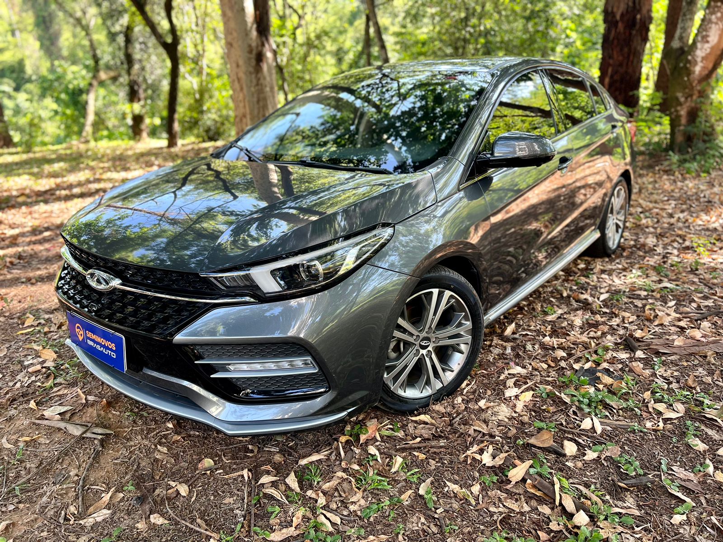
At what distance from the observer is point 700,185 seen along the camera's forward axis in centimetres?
703

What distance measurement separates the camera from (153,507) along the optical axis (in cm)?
231

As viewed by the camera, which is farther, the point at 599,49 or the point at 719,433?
the point at 599,49

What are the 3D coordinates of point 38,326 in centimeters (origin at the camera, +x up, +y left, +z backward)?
(-39, 226, -387)

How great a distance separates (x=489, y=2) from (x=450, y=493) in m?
12.7

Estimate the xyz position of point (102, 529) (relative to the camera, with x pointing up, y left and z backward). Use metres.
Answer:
(-1.04, 1.04, -2.22)

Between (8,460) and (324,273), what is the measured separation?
1.82 meters

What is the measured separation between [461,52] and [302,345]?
1268 centimetres

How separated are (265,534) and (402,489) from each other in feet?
1.95

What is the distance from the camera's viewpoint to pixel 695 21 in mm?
10430

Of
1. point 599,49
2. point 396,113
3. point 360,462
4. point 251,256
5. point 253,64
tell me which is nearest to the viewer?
point 251,256

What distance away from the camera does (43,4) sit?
133 ft

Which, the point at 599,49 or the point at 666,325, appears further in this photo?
the point at 599,49

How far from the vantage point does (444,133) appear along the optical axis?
2.90 metres

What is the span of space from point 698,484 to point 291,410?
175 centimetres

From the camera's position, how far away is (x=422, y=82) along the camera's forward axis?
3.33 m

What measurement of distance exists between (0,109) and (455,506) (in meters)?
18.3

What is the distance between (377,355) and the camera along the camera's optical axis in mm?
2289

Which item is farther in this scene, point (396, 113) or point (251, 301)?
point (396, 113)

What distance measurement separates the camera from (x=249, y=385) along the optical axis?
2.17 metres

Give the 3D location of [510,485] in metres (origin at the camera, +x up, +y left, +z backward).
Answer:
(-0.92, -0.64, -2.38)

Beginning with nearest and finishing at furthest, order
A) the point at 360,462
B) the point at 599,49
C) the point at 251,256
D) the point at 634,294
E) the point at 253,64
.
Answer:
the point at 251,256
the point at 360,462
the point at 634,294
the point at 253,64
the point at 599,49

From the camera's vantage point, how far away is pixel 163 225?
7.77 ft
